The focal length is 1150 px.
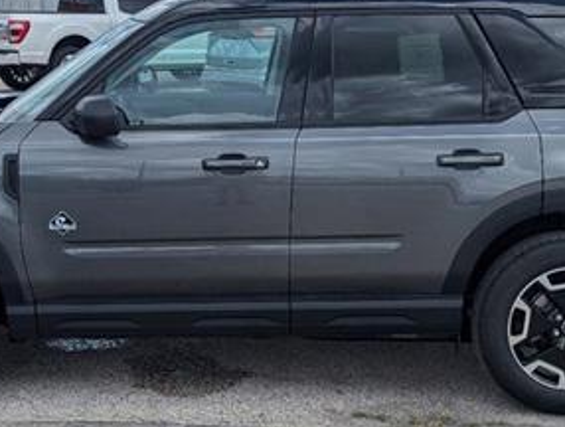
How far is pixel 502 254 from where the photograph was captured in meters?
4.89

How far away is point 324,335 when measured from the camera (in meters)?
4.90

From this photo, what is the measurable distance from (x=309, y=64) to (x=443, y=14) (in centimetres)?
62

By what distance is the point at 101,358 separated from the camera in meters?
5.57

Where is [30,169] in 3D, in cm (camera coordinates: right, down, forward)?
(-102, -18, 464)

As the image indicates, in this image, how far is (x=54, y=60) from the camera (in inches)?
743

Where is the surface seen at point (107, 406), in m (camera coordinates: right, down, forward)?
(-0.75, 0.83, 4.95)

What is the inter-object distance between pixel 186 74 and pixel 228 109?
235 mm

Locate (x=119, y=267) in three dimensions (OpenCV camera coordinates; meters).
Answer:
(-0.67, 0.22, 4.71)

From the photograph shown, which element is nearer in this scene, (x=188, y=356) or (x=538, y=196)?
(x=538, y=196)

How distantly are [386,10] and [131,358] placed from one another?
2074 mm

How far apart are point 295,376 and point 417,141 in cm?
133

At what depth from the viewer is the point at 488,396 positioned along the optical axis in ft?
17.0

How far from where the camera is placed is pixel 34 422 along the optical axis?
475cm

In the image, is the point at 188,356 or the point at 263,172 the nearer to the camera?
the point at 263,172

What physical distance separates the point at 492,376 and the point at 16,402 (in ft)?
6.69

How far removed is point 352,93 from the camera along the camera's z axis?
4.81 meters

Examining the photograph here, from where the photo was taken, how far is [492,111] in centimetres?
483

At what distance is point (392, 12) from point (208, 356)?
1.91 m

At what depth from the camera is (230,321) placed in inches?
189
